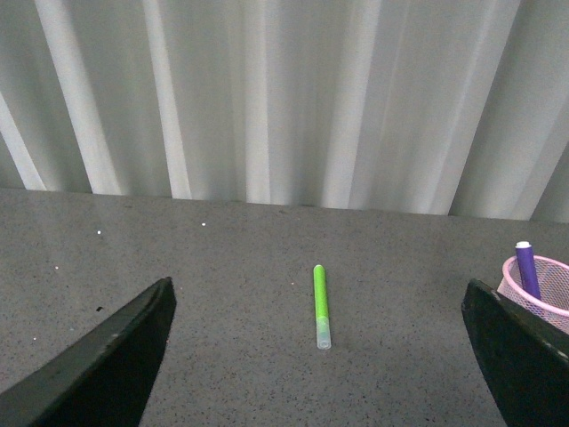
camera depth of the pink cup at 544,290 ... 41.6 cm
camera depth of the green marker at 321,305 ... 44.6 cm
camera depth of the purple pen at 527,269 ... 38.9 cm
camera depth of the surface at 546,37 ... 51.9 cm
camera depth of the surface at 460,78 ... 53.6 cm
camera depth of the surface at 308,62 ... 57.0 cm
